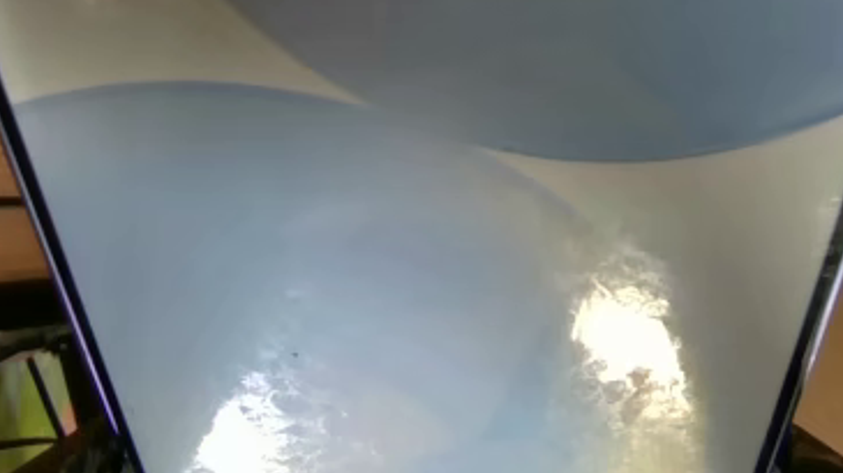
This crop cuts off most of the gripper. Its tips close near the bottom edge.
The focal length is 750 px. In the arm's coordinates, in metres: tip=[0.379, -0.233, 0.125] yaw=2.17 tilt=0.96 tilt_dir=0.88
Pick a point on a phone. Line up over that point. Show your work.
Phone: at (446, 121)
Spot straight below the gripper: (454, 453)
Offset right in the picture: about 0.012 m
Offset up in the picture: about 0.037 m
Picture right, in the arm's axes = (cos(yaw), sin(yaw)) = (cos(2.17), sin(2.17)) = (-0.564, 0.826)
Picture up, in the arm's axes = (-sin(yaw), cos(yaw)) = (-0.826, -0.564)
Move = offset right * picture right + offset up * picture up = 0.012 * (-0.564, 0.826) + 0.037 * (-0.826, -0.564) = (-0.037, -0.011) m
New position = tip + move = (0.379, -0.233) + (-0.037, -0.011) = (0.342, -0.244) m
Distance to move = sqrt((-0.037)^2 + (-0.011)^2) = 0.039 m
Lined up before the move (within 0.02 m)? 0.039 >= 0.02, so no
